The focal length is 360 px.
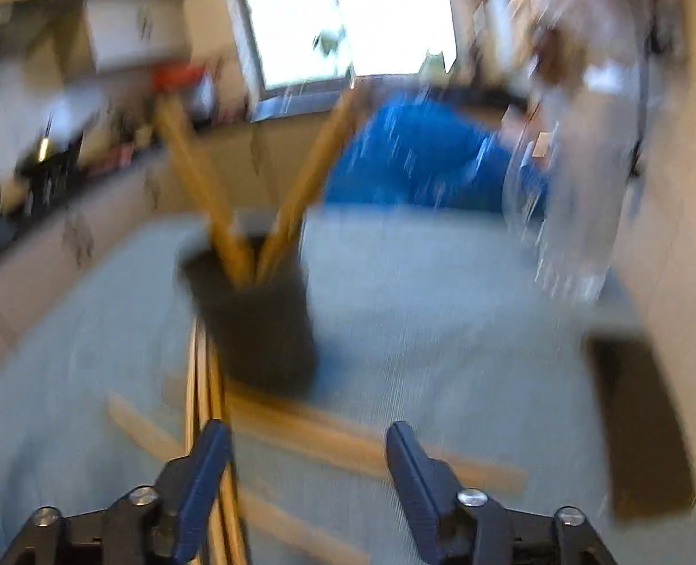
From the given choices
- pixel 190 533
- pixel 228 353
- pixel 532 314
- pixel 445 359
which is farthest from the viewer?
pixel 532 314

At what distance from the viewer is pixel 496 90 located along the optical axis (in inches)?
55.98

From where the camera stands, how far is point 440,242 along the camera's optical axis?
405 mm

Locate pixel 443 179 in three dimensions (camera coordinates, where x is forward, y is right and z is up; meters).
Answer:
(0.697, 0.200, 0.215)

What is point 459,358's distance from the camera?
254mm

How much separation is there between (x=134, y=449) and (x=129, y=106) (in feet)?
6.910

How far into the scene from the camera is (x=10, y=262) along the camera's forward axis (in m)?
0.669

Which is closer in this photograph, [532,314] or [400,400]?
[400,400]

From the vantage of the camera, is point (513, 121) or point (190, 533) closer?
point (190, 533)

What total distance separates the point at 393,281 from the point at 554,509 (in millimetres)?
247

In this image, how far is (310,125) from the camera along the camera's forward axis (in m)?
1.320

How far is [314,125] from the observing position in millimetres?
1321

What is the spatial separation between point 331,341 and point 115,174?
1227 millimetres

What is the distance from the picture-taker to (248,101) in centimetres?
159.5

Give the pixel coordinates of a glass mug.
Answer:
(577, 213)

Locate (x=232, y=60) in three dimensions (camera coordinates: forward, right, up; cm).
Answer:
(168.1, -60.6, 131.6)

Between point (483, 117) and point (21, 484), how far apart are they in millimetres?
1472

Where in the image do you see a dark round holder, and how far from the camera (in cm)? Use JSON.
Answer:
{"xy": [253, 329], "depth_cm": 19.8}

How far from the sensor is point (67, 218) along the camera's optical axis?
871 millimetres
